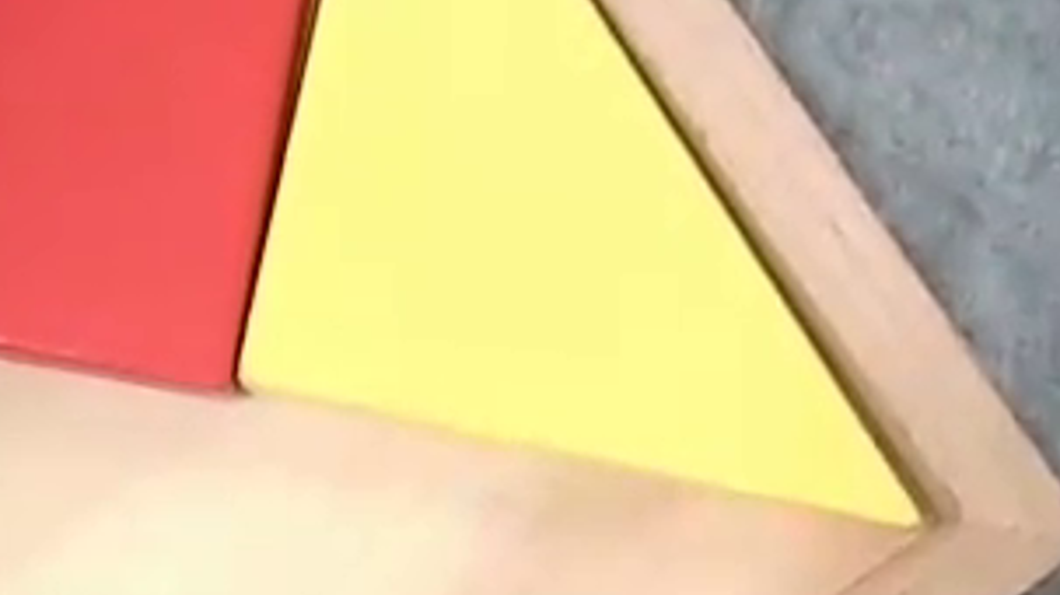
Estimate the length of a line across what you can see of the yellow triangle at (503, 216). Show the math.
Physical span ≈ 5.2 cm
Opposite edges: (245, 384), (662, 114)
Span in pixels = √((662 − 245)² + (384 − 114)²) = 497 px
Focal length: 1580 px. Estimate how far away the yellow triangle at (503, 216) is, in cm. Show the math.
Distance from the camera = focal length × physical span ÷ span in pixels = 1580 × 5.2 ÷ 497 = 16.5 cm
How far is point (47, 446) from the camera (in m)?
0.162
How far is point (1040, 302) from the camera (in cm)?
17.5
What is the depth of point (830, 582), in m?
0.169
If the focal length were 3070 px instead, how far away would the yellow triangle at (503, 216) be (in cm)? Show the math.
Distance from the camera = focal length × physical span ÷ span in pixels = 3070 × 5.2 ÷ 497 = 32.1 cm
